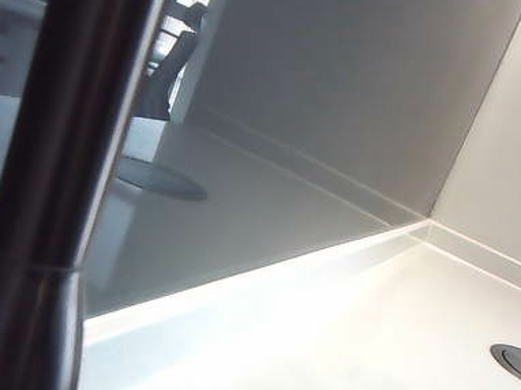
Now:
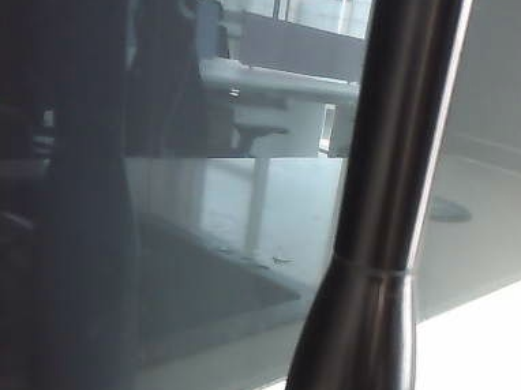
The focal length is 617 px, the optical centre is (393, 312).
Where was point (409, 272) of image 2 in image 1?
[77, 269]
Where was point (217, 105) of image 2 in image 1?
out of view
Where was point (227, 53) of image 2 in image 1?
out of view
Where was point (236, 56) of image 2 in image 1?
out of view
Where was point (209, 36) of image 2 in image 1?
out of view
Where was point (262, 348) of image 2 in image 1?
out of view
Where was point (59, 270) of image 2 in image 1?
out of view
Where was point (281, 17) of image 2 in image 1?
out of view
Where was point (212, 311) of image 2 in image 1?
out of view
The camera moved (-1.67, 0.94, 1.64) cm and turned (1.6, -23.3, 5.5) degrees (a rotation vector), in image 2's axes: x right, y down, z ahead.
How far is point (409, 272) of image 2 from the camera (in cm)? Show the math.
Same point in image 1: (77, 269)
Lens distortion: small
With the camera's turn undone = (77, 269) rotated by (-1.6, 23.3, -5.5) degrees = (350, 306)
Shift in x = 350 - 409 = -59 px
Pixels from centre = 350 - 393 = -43 px
Depth = (focal length * move right - pixels from centre * move ahead) / shift = (617 * (-1.67) - (-43) * 1.64) / (-59) = (-1030.39 - (-70.52)) / (-59) = -959.87 / (-59) = 16.3 cm
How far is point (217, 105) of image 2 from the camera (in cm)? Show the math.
Same point in image 1: out of view, so can't triangulate
Estimated depth ~ 20.4 cm
